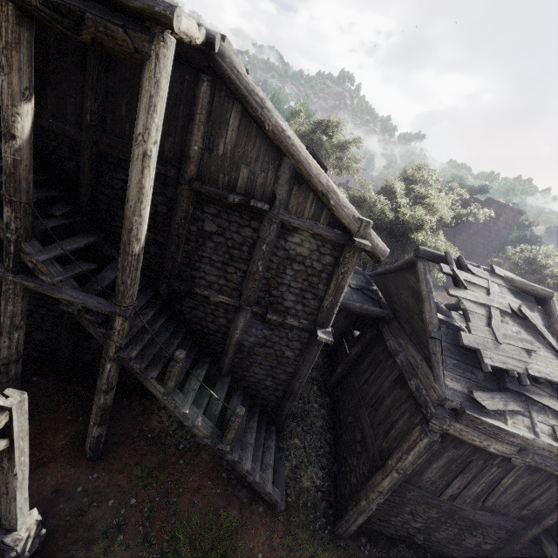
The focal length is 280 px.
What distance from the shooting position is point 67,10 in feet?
14.0

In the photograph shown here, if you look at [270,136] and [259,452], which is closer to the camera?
[270,136]

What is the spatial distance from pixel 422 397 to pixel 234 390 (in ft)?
19.1

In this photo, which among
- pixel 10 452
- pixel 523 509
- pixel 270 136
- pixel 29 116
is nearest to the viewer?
pixel 10 452

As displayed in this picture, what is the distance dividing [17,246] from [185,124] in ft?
14.8

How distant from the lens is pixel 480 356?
7.64 m

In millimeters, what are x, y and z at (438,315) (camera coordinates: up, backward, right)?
(-1756, -13539, 7764)

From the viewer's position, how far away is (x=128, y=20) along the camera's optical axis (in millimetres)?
4340

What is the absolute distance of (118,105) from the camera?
21.9 ft

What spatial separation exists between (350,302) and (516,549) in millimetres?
9057

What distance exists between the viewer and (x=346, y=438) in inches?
404

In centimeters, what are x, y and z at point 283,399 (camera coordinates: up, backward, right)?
(-427, -986, 17)

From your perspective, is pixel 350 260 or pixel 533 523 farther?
pixel 533 523

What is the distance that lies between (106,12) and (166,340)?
22.9 ft

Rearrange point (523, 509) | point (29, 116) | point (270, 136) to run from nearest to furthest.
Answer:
point (29, 116) < point (270, 136) < point (523, 509)

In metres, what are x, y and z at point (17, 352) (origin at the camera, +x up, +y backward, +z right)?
(-1.79, -6.77, -6.35)

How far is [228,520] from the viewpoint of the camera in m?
7.92

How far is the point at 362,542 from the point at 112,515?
23.9 feet

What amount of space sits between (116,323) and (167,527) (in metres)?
5.70

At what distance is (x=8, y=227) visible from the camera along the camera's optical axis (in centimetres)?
552

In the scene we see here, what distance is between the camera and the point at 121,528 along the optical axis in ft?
23.0

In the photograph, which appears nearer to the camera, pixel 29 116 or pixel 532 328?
pixel 29 116

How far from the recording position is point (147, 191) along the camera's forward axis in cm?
534
